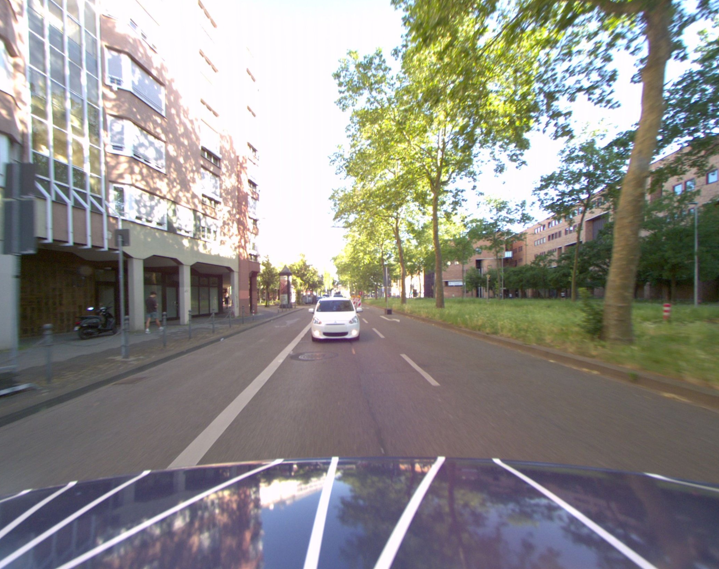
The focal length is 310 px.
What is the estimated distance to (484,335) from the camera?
10.9 m

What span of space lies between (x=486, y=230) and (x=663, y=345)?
3249 centimetres

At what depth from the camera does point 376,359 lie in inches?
318

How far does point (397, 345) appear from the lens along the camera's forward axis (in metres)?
10.2

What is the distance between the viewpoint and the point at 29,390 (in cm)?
510

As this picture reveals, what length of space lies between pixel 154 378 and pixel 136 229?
29.6 ft

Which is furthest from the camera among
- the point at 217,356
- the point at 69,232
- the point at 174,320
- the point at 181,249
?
the point at 174,320

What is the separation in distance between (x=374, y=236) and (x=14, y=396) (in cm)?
3206

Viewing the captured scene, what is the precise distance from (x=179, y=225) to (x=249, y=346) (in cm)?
918

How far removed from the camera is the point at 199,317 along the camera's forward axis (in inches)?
818

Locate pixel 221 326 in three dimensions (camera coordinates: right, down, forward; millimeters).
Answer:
(-7403, 2226, 16032)

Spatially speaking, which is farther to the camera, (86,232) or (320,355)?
(86,232)

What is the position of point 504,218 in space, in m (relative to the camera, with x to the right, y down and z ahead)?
(16.85, -7.71, 39.14)

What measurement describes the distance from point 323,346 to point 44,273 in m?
11.1

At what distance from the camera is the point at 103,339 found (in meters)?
11.2

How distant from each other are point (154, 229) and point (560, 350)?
15968 millimetres

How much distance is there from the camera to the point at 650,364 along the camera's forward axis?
19.0ft

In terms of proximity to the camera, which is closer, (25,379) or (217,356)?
(25,379)

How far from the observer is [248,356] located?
28.0ft

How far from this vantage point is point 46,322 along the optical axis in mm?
11099

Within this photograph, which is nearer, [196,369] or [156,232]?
[196,369]

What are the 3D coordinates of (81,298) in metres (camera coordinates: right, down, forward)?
(-11.92, 0.58, 12.47)

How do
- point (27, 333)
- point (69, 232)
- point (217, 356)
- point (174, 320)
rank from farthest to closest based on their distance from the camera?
point (174, 320), point (27, 333), point (69, 232), point (217, 356)
